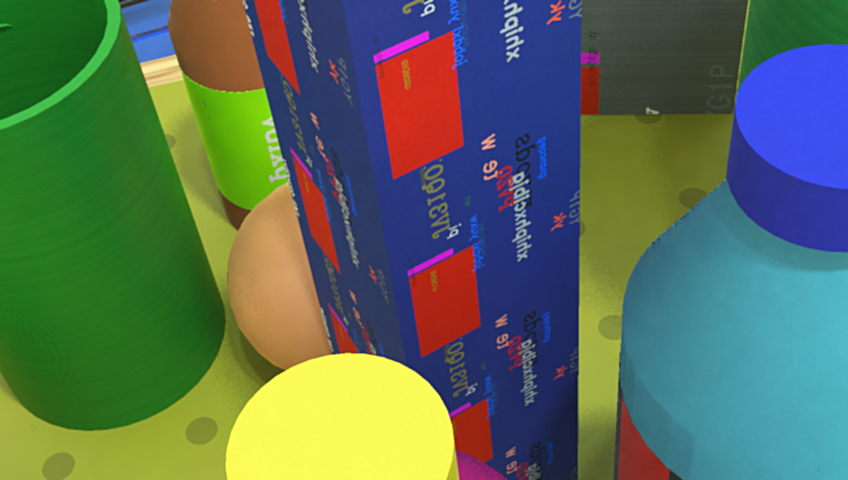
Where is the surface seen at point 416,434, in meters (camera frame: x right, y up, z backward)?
(-0.001, -0.025, -0.159)

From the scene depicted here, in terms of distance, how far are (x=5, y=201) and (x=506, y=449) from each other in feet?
0.415

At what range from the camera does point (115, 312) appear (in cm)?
31.0

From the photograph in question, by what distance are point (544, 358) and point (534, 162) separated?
61 mm

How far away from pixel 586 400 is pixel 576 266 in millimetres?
97

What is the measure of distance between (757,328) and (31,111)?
0.526ft

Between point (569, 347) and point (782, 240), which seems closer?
point (782, 240)

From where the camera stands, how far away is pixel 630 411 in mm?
217

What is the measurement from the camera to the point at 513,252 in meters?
0.231

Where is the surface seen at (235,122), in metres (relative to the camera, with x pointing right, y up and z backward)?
(-0.053, 0.033, -0.344)

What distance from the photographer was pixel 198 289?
337 mm

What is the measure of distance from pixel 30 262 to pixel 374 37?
0.472 feet

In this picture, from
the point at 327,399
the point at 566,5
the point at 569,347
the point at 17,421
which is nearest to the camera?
the point at 327,399

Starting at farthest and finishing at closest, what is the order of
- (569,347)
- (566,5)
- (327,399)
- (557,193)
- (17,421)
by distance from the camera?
(17,421) > (569,347) > (557,193) > (566,5) > (327,399)

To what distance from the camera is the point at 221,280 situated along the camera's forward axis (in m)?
0.375

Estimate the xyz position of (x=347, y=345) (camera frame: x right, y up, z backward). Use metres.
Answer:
(-0.018, -0.024, -0.282)

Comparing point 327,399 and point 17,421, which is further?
point 17,421

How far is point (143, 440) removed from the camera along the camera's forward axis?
33.9 cm

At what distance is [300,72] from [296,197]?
5.4 cm

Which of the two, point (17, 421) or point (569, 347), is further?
point (17, 421)

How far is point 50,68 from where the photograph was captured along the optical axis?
0.325m

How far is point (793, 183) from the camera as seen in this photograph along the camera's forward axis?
16.7 centimetres

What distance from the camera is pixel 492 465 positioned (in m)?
0.282
